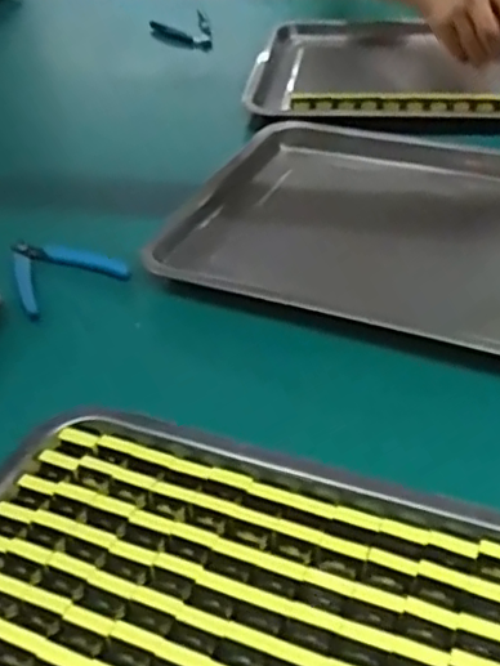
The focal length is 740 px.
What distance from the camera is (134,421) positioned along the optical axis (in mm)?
459

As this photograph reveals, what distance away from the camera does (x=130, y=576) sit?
0.363 meters

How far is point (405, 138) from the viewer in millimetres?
803

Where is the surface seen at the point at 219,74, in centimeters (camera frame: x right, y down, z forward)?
(-4.7, -40.7, 118.9)

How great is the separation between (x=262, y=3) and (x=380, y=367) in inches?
33.00

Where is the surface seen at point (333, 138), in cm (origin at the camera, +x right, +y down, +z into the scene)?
(9.0, -21.0, 81.2)

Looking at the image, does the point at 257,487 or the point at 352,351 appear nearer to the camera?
the point at 257,487

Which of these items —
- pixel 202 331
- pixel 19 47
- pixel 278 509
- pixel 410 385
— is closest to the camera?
pixel 278 509

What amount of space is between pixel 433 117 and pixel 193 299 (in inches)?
15.75

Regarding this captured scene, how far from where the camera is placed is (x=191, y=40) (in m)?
1.133

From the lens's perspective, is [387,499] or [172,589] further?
[387,499]

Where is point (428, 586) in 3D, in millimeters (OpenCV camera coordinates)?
(86, 122, 350)

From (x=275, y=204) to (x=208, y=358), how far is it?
22.5 cm

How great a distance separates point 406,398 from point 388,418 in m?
0.019

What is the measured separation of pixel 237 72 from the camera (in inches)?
47.03

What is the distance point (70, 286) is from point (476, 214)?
36.3cm

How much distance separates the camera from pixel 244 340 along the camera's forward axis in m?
0.553

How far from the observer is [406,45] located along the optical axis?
1.070 m

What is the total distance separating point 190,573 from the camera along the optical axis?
363 millimetres

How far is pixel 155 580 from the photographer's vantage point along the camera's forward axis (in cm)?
36.1

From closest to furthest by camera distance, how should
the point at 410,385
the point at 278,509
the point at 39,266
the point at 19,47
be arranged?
the point at 278,509
the point at 410,385
the point at 39,266
the point at 19,47

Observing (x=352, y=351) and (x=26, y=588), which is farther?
(x=352, y=351)

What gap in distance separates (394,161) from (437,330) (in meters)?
0.325
